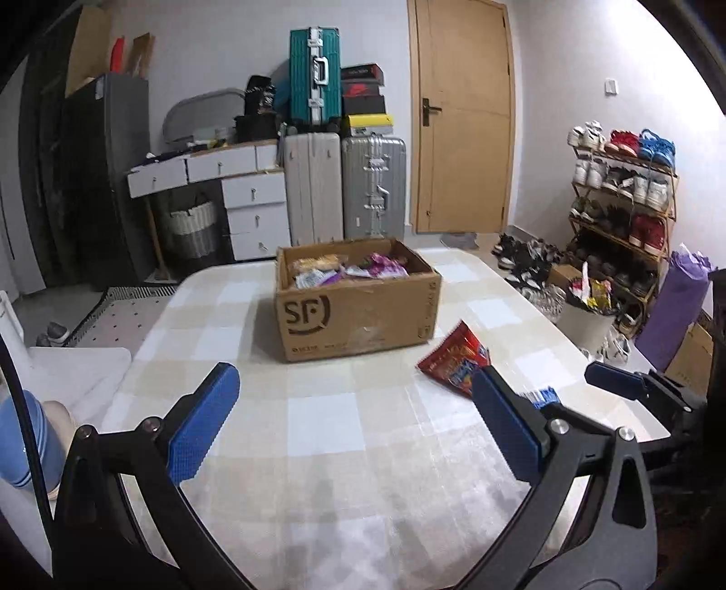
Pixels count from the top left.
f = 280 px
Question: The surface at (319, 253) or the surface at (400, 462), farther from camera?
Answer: surface at (319, 253)

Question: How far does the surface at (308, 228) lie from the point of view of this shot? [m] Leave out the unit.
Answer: 1.87

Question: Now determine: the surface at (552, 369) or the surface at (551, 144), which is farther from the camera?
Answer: surface at (551, 144)

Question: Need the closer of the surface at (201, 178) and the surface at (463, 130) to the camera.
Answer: surface at (201, 178)

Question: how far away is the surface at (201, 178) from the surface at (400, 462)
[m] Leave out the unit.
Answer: 1.86

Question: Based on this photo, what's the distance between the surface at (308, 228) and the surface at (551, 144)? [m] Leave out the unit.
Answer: 2.50

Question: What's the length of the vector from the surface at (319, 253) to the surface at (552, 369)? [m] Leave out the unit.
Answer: 0.47

